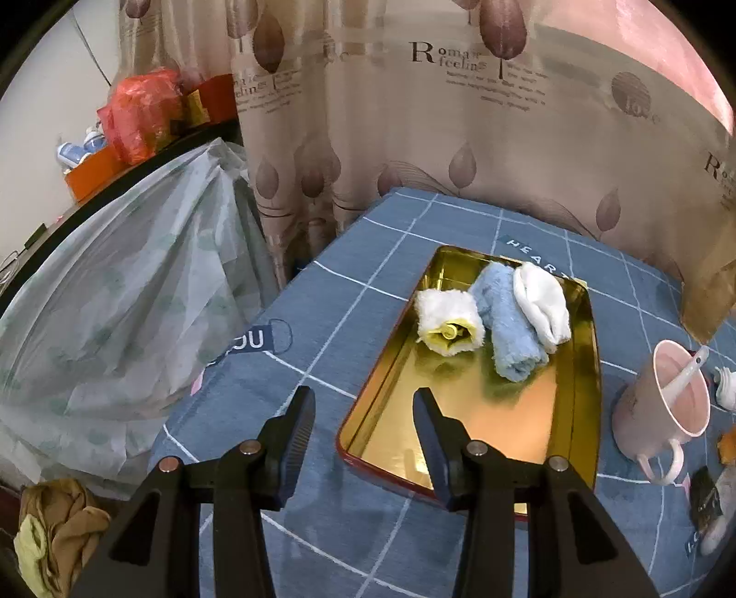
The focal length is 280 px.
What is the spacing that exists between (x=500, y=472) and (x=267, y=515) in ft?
0.588

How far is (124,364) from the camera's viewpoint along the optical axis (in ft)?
1.503

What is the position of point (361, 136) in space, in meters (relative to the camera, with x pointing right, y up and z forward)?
(-0.002, 0.331, 0.443)

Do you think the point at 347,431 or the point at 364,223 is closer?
the point at 347,431

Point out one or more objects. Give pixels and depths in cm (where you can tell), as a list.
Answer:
- pink mug (663, 405)
- blue checked tablecloth (321, 528): 15.5 cm
- plastic-covered bulk (115, 299)
- gold tray (514, 414): 20.1 cm
- brown paper bag (709, 294)

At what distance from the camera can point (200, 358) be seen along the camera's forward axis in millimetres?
588

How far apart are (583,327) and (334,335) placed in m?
0.247

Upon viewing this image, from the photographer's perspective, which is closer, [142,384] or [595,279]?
[595,279]

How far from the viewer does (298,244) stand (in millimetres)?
680

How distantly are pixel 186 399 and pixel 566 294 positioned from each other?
40.0 cm

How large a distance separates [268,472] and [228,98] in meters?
0.751

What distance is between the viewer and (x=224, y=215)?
558 mm

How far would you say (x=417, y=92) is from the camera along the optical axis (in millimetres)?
358

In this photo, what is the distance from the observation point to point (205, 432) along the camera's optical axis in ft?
0.672

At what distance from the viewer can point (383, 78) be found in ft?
1.171

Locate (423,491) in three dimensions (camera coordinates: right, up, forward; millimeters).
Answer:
(35, -101, 138)

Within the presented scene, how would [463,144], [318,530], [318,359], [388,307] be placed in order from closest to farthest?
[318,530], [318,359], [388,307], [463,144]

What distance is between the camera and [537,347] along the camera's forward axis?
0.643 ft
